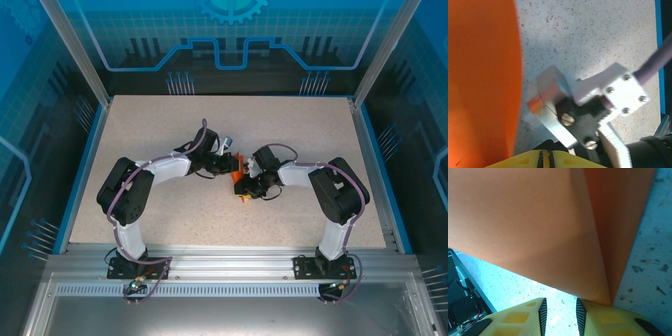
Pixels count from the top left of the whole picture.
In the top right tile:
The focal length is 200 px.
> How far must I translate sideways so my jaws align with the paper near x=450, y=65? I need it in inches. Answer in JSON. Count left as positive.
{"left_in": 2.4}
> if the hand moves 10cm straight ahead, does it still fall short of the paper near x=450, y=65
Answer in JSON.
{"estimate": false}
